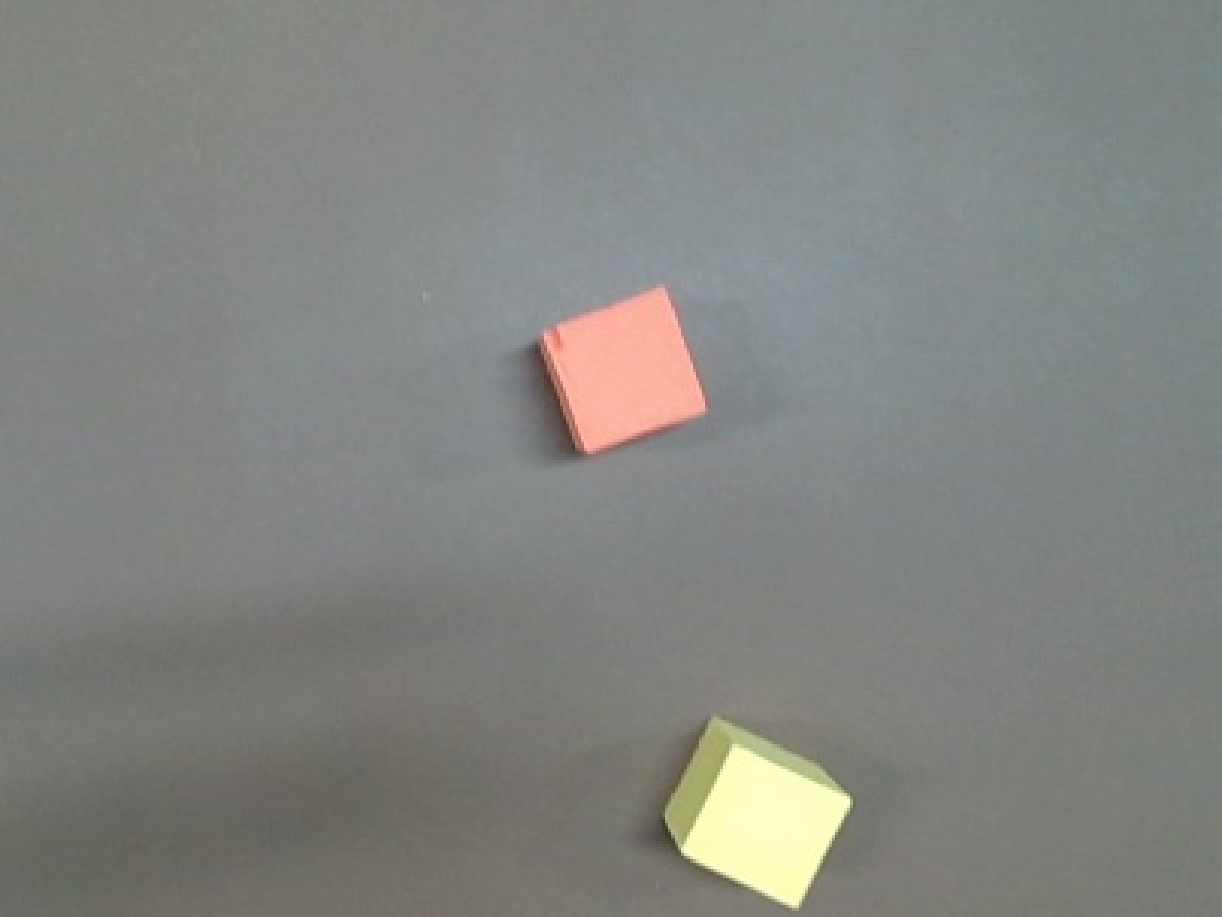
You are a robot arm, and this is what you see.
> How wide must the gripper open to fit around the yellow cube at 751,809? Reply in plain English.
For the yellow cube at 751,809, the width is 7.6 cm.
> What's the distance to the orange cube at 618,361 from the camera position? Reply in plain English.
The estimated depth of the orange cube at 618,361 from the camera is 52.8 cm.
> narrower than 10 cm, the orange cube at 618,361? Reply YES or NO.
YES
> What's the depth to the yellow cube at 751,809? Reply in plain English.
The camera sees the yellow cube at 751,809 at a depth of 55.4 cm.
